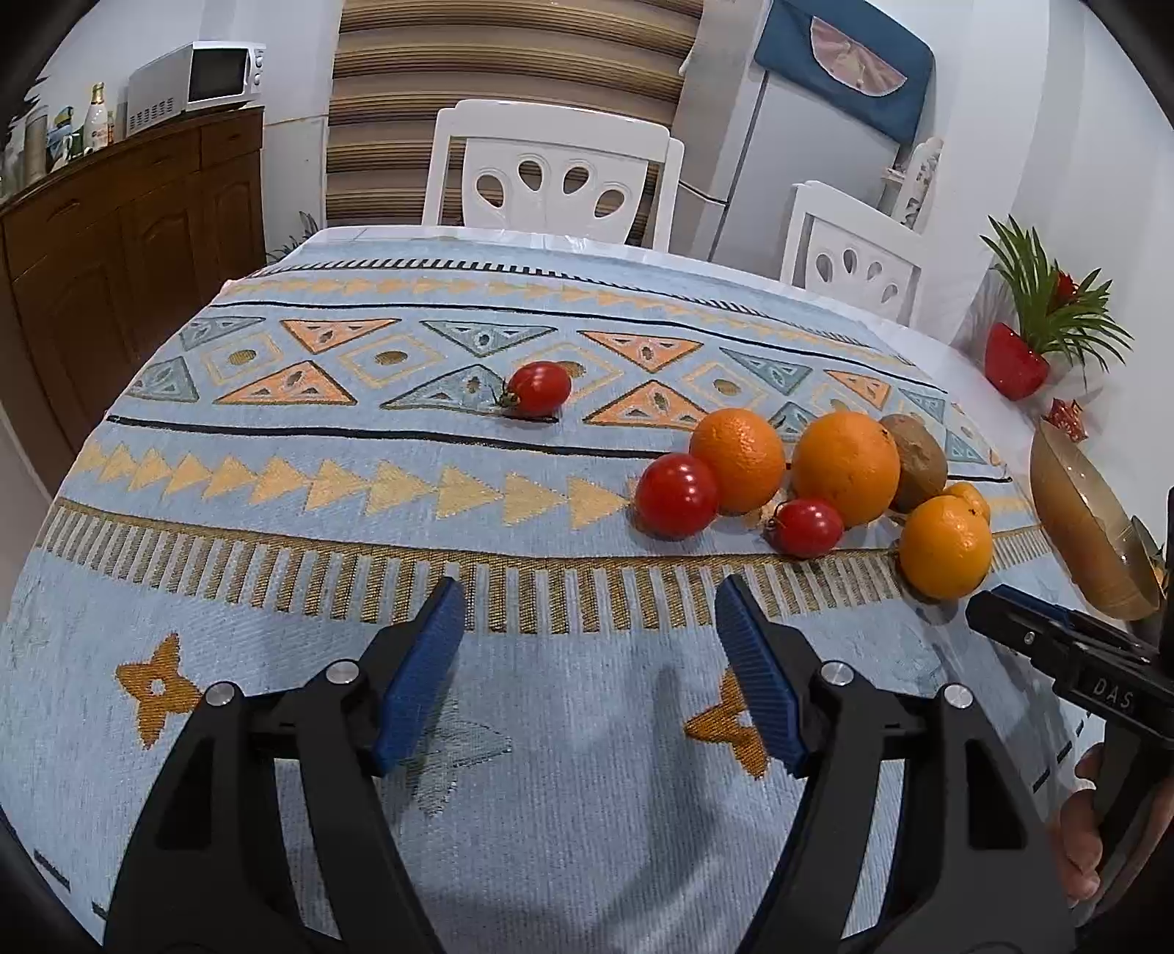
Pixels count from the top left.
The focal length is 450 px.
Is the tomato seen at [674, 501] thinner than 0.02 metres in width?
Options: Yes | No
No
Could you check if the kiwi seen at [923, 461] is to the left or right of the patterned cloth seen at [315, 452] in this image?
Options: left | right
right
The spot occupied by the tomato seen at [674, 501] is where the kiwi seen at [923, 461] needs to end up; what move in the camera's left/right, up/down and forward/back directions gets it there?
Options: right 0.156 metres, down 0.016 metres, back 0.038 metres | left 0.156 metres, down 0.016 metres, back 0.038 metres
left 0.156 metres, down 0.016 metres, back 0.038 metres
